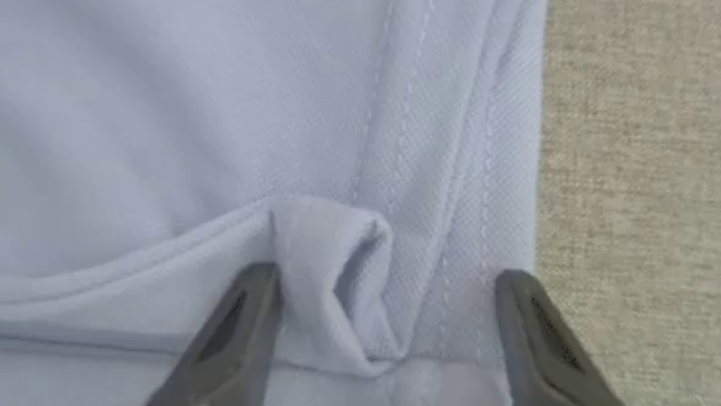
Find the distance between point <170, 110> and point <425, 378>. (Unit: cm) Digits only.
6.4

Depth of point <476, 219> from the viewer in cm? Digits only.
10.7

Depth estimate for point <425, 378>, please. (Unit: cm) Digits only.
10.3

